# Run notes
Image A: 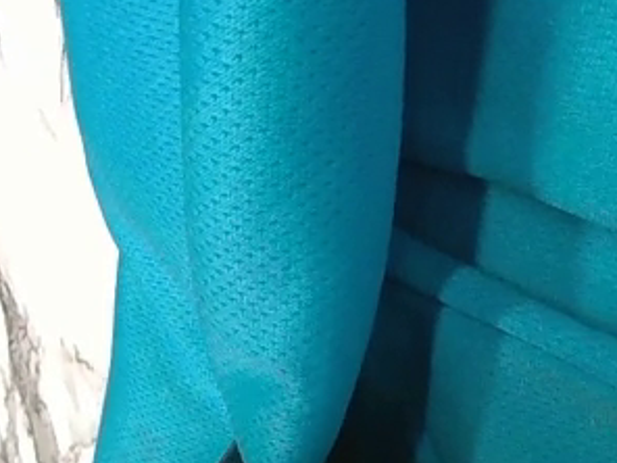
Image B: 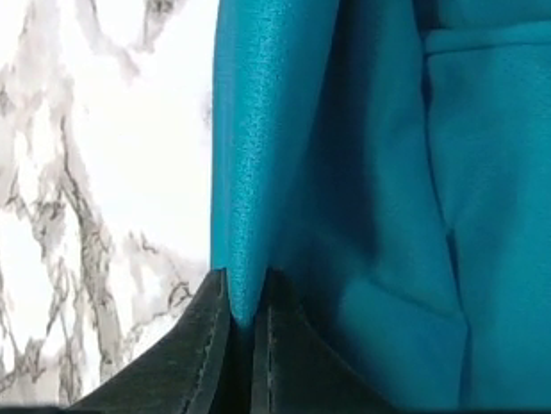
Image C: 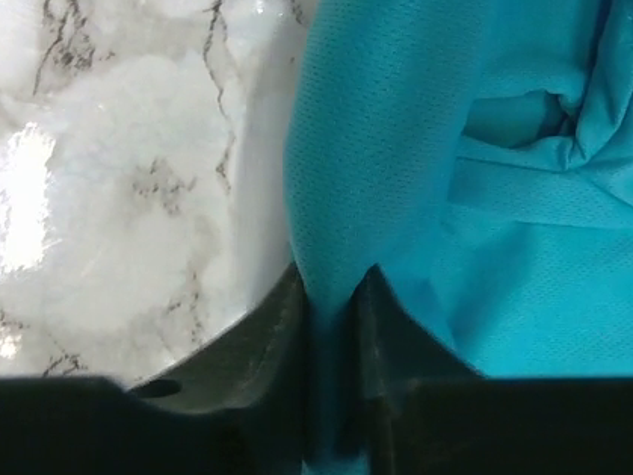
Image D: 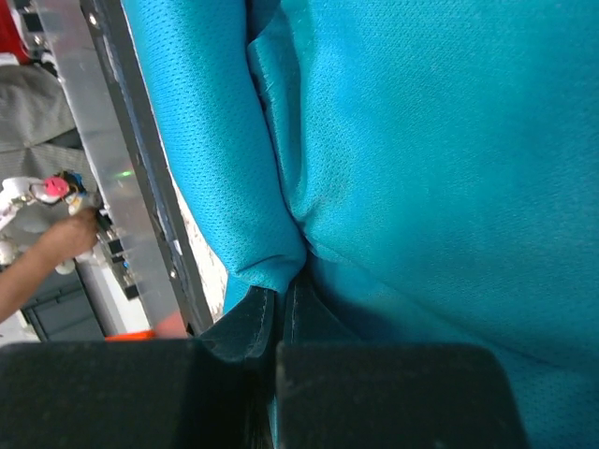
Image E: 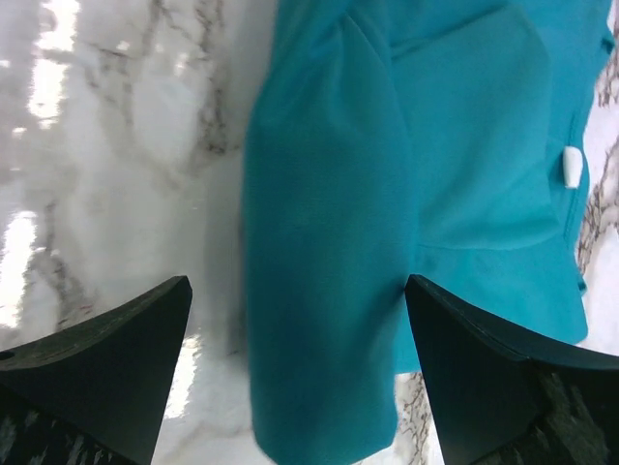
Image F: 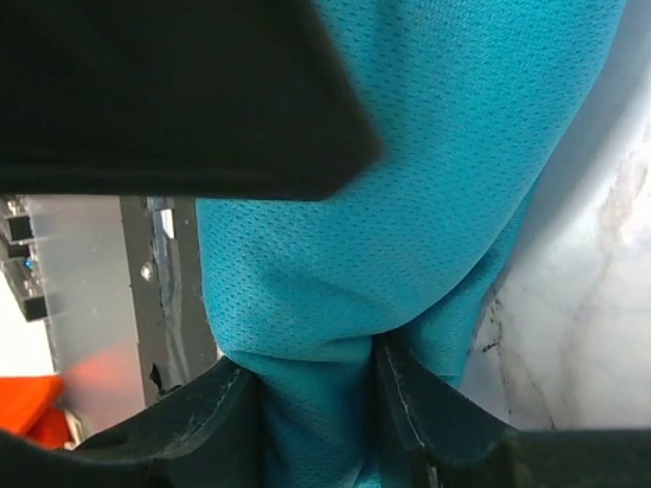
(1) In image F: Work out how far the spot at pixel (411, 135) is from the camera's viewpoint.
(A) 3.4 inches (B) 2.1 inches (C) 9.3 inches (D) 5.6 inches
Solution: A
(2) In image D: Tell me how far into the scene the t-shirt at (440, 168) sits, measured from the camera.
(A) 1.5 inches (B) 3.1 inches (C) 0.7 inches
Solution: B
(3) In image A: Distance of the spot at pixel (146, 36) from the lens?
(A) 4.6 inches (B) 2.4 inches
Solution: A
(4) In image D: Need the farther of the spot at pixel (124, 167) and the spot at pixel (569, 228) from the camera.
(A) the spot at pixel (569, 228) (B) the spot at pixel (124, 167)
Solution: B
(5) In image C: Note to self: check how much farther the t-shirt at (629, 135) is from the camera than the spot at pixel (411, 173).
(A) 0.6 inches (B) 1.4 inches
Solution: B
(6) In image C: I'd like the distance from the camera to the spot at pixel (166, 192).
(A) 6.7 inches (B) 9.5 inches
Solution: A
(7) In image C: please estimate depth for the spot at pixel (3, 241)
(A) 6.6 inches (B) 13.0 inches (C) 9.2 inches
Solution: A
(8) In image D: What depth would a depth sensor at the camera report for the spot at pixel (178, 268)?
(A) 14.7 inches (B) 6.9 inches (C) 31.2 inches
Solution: A
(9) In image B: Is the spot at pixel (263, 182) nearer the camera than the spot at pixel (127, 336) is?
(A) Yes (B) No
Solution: A
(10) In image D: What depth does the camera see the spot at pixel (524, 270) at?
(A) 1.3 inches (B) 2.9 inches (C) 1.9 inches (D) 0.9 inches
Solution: B
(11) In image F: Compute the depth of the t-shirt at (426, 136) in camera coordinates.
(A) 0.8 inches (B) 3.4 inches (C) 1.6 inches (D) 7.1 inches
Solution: B
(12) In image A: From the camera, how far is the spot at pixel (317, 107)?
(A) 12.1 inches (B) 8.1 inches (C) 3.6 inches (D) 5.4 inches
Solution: C
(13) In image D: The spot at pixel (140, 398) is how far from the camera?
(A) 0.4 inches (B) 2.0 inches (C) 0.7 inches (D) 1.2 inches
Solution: D
